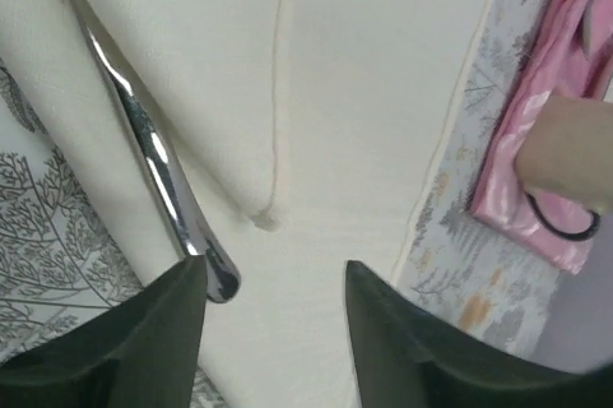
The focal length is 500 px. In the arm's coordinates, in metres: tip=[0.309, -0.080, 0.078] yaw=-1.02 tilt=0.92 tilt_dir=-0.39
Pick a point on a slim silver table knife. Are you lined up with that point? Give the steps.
Slim silver table knife: at (195, 239)
Spot straight below the gripper: (166, 218)
Error right in the picture ≈ 0.012 m
Error up in the picture ≈ -0.012 m
Picture right, in the arm's axes = (cos(yaw), sin(yaw)) = (cos(-1.02), sin(-1.02)) = (0.523, -0.852)
Picture up, in the arm's axes = (-sin(yaw), cos(yaw)) = (0.852, 0.523)
Move = error right × picture right + error up × picture up = 0.012 × (0.523, -0.852) + (-0.012) × (0.852, 0.523) = (-0.004, -0.017) m
Goal = tip + move = (0.309, -0.080) + (-0.004, -0.017) = (0.305, -0.097) m
Length of the move = √((-0.004)² + (-0.017)²) = 0.017 m
Lined up (within 0.02 m)? 0.017 < 0.02, so yes
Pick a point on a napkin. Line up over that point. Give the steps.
Napkin: at (301, 32)
Spot straight below the gripper: (166, 218)
Error right in the picture ≈ 0.071 m
Error up in the picture ≈ 0.063 m
Picture right, in the arm's axes = (cos(yaw), sin(yaw)) = (cos(-1.02), sin(-1.02)) = (0.523, -0.852)
Picture up, in the arm's axes = (-sin(yaw), cos(yaw)) = (0.852, 0.523)
Move = error right × picture right + error up × picture up = 0.071 × (0.523, -0.852) + 0.063 × (0.852, 0.523) = (0.091, -0.028) m
Goal = tip + move = (0.309, -0.080) + (0.091, -0.028) = (0.400, -0.108) m
Length of the move = √(0.091² + (-0.028)²) = 0.095 m
Already lined up (within 0.02 m)? 0.095 ≥ 0.02, so no
